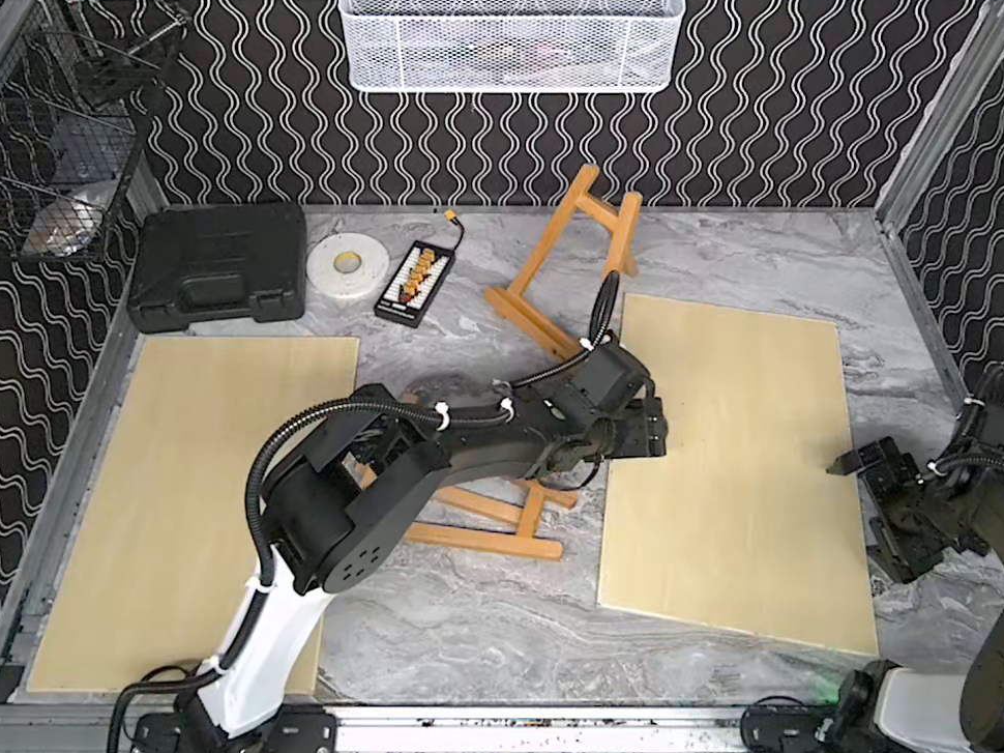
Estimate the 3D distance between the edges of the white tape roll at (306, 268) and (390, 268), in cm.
12.5
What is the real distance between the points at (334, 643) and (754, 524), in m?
0.495
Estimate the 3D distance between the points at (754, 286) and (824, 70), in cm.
31.6
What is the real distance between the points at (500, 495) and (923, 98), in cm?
82.0
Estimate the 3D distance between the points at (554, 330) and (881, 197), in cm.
62.7
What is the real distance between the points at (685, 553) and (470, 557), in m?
0.247
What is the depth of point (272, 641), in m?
0.588
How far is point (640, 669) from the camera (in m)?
0.814
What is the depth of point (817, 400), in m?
1.010
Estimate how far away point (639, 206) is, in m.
0.909
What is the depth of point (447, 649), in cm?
82.6
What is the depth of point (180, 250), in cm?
110.0
